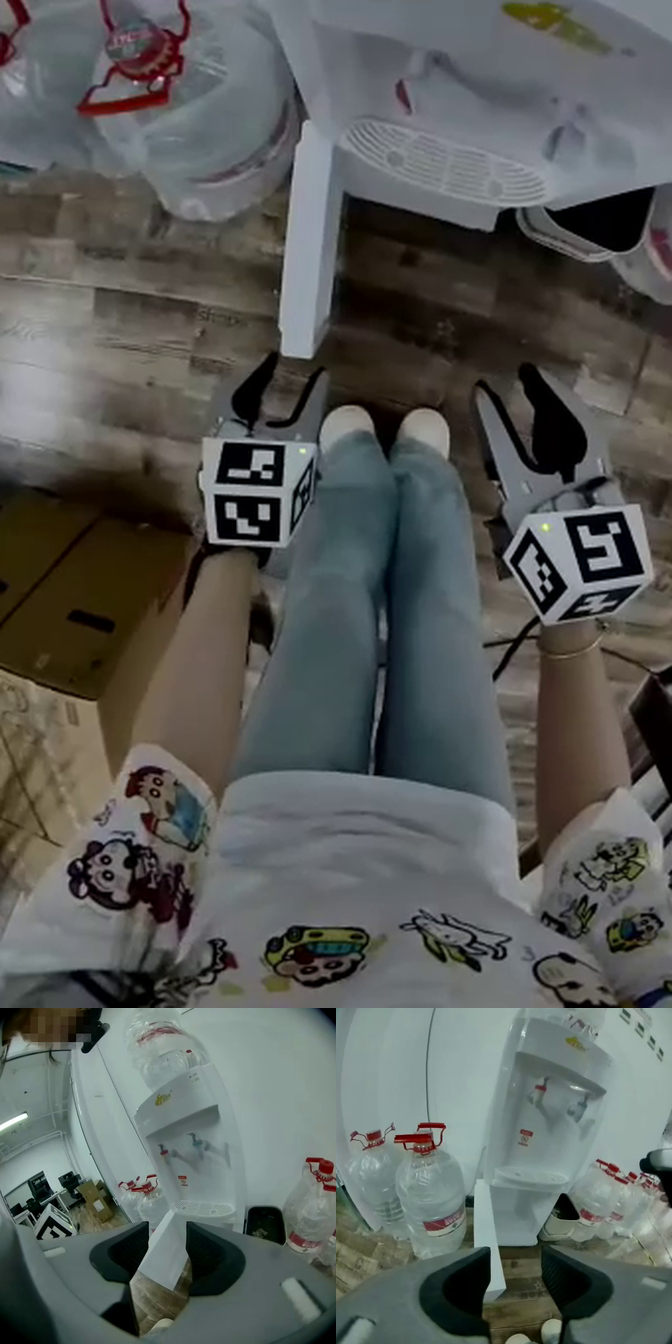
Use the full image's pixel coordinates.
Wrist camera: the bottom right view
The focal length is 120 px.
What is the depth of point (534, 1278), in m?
0.500
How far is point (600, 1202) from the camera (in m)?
0.542
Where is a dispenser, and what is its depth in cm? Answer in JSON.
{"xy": [550, 1108], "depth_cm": 27.0}
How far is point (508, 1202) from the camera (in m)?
0.662
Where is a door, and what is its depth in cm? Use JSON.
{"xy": [486, 1234], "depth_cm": 22.1}
